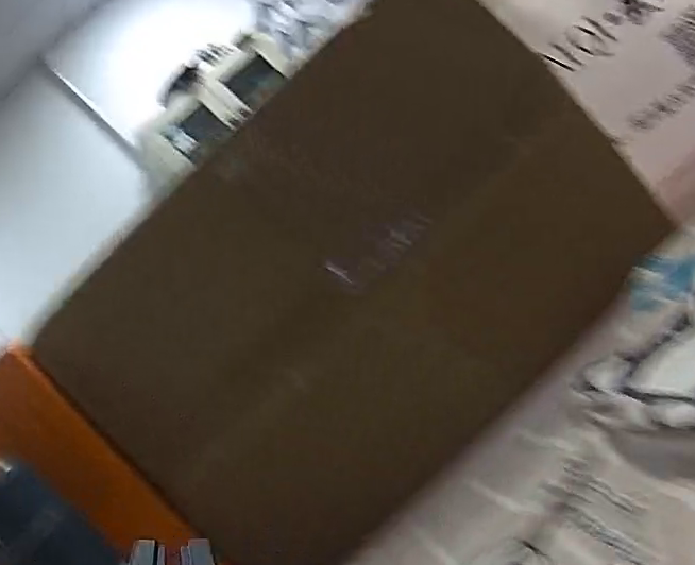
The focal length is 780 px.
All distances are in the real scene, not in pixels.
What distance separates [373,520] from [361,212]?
210 mm

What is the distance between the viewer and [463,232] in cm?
53.4

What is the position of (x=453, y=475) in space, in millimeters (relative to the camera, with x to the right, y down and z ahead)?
(76, 130, 536)

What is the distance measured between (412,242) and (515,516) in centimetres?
19.9

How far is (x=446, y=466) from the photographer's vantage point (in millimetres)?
540

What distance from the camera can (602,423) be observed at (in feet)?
1.31

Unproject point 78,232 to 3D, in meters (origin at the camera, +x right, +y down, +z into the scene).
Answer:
(-1.378, -0.276, 3.940)

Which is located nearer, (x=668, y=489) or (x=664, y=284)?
(x=668, y=489)

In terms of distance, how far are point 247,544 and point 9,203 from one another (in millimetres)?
3807

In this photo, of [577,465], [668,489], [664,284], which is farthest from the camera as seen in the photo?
[664,284]

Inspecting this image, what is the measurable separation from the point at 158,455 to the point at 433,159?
27.4 centimetres

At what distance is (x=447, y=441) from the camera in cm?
53.8

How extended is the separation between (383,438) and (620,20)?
0.37 metres

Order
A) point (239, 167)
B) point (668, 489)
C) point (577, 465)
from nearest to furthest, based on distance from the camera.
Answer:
point (668, 489) → point (577, 465) → point (239, 167)

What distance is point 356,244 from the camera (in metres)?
0.53

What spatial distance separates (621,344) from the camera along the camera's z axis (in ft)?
1.54

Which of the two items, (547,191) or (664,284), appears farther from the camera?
(547,191)

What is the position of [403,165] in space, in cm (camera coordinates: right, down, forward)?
(3.9, -7.8, 53.1)

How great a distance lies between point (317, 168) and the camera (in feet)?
1.74

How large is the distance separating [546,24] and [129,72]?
381.4 cm

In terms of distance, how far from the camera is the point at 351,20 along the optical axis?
53.2 centimetres

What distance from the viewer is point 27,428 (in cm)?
50.3
